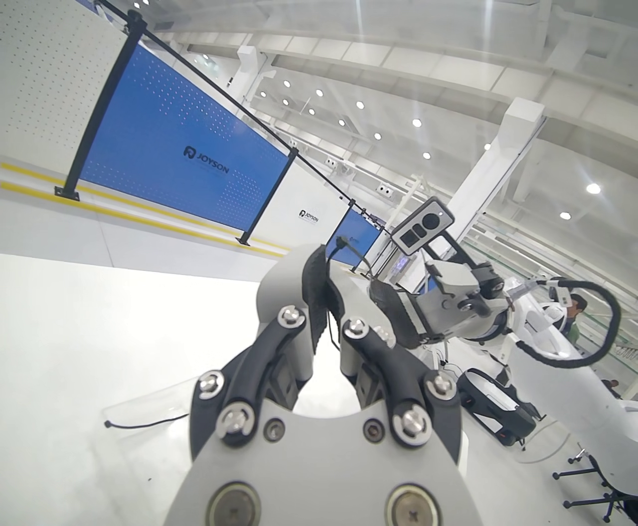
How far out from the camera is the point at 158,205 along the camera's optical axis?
1.840 meters

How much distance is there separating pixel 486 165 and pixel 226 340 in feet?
14.036

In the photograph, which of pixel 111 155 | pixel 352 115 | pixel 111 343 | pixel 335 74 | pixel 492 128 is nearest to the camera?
pixel 111 343

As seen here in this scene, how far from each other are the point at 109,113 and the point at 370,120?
513.9 centimetres

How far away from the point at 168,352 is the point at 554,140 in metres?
5.284

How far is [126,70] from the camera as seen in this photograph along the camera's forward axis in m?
1.244

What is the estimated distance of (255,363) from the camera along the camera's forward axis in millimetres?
72

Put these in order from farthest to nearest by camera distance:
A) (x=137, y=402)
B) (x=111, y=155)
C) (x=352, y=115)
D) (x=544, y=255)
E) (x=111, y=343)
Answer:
(x=352, y=115)
(x=544, y=255)
(x=111, y=155)
(x=111, y=343)
(x=137, y=402)

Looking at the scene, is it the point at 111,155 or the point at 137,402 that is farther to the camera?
the point at 111,155

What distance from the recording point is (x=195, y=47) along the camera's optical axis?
495.3 cm

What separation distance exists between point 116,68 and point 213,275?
4.354 feet

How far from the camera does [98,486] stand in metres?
0.156

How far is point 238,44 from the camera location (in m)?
4.749

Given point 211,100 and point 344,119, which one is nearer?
point 211,100

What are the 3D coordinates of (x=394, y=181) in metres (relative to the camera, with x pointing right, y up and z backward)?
(1.672, 1.965, -5.730)

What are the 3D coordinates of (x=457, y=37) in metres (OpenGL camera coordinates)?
(1.877, 3.210, -3.127)

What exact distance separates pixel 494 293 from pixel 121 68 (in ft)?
6.495

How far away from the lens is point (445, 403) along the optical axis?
65 mm

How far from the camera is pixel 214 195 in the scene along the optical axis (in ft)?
6.804

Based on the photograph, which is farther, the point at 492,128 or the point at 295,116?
the point at 295,116

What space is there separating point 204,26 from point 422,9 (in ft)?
14.352

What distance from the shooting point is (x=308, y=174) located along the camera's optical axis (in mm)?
2638

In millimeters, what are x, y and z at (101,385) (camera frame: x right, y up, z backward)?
(-218, -119, -218)
